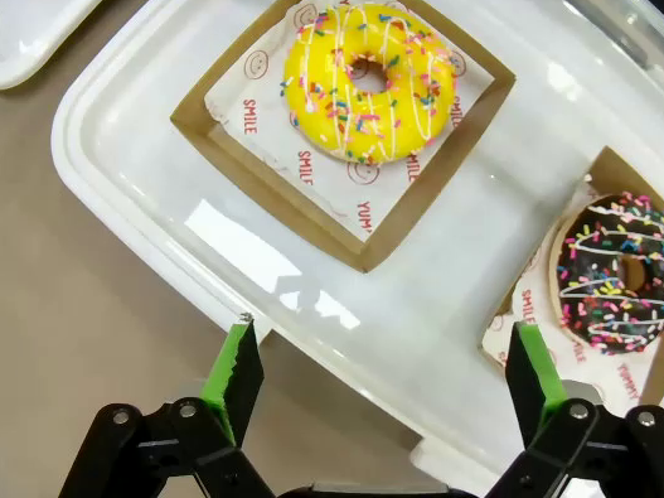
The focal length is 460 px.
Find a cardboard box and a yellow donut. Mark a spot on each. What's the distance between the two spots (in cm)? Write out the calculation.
Cardboard box: pixel (247, 170), depth ≈ 24.4 cm
Yellow donut: pixel (362, 126), depth ≈ 22.6 cm
Gap across the image ≈ 6.6 cm
Depth gap = 24.4 - 22.6 = 1.8 cm
Total distance = √(gap across the image² + depth gap²) = √(6.6² + 1.8²) = 6.8 cm
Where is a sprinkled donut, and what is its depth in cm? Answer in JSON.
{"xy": [619, 242], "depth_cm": 22.8}
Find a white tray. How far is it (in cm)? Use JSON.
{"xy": [394, 330], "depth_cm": 24.4}
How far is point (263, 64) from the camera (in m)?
0.26
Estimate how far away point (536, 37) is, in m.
0.29
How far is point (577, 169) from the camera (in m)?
0.27
